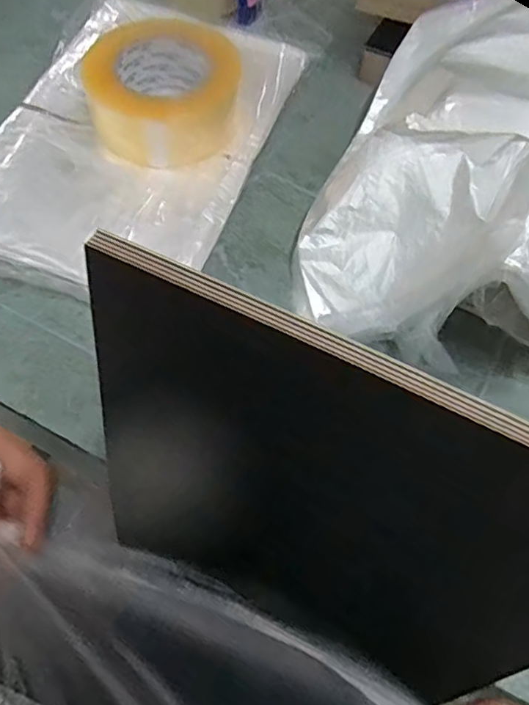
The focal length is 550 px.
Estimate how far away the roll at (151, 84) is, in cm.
48.1
